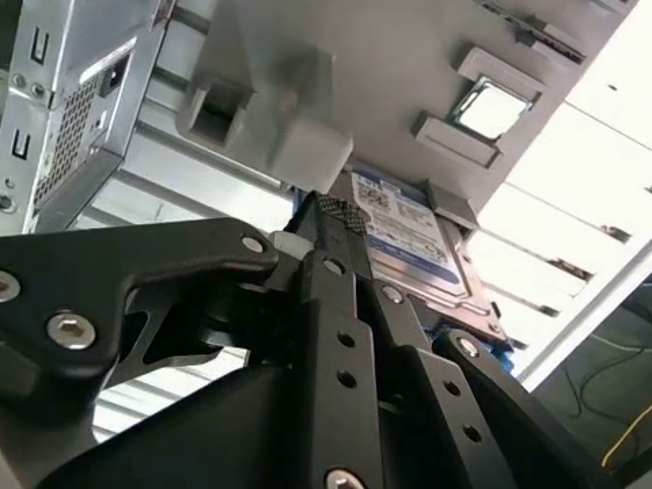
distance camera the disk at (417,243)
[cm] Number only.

29.8

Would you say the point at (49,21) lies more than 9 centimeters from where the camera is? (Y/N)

Y

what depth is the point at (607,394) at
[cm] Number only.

163.5

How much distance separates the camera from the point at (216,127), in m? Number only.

0.327

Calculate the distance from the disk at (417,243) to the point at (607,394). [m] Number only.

1.615

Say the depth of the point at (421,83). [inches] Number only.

13.5

